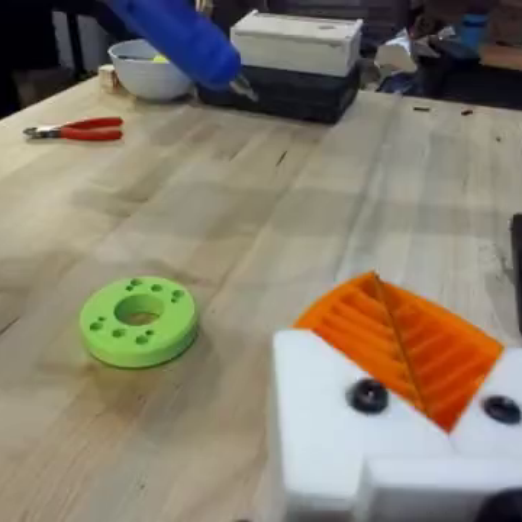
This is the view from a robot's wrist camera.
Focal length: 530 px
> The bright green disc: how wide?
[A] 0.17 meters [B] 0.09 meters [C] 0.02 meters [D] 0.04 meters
B
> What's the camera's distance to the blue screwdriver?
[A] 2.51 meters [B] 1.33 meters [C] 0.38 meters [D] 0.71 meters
C
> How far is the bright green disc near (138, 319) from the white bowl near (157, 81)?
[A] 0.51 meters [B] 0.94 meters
A
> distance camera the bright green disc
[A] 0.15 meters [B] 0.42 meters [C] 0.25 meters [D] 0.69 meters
B
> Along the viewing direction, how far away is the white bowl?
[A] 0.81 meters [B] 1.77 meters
A
